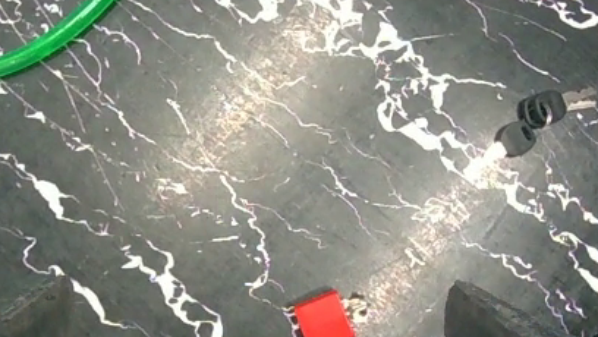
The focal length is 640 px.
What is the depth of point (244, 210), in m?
0.423
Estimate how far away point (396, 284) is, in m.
0.427
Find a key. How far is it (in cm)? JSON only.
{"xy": [547, 106], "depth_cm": 42.4}
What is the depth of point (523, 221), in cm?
43.3
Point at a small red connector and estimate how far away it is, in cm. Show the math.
Pixel: (321, 315)
Opposite edges: (300, 331), (347, 314)
Size in the image = √((347 − 300)² + (331 − 314)²) = 50 px
Actual size ≈ 3.2 cm
Depth = focal length × actual size / size in the image = 640 × 3.2 / 50 = 41.0 cm
